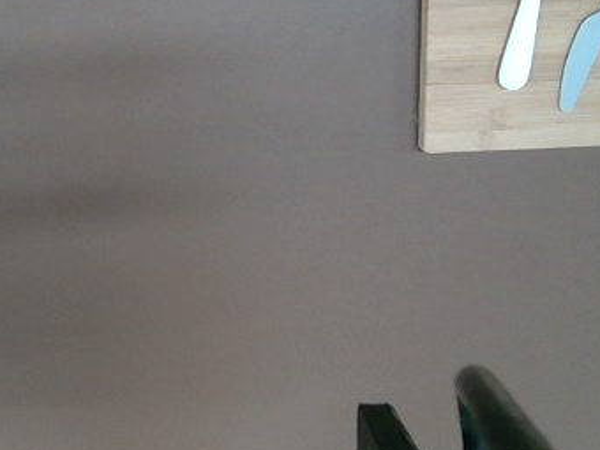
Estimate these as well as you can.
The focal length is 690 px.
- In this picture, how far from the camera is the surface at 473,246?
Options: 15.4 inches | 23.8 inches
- 23.8 inches
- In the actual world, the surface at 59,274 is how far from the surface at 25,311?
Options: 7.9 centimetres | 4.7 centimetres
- 4.7 centimetres
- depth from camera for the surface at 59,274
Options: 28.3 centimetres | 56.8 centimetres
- 56.8 centimetres
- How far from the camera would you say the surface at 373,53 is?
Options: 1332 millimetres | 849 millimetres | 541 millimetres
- 541 millimetres
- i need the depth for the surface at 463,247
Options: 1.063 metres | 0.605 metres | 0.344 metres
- 0.605 metres
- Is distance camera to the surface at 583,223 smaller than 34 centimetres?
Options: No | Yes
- No
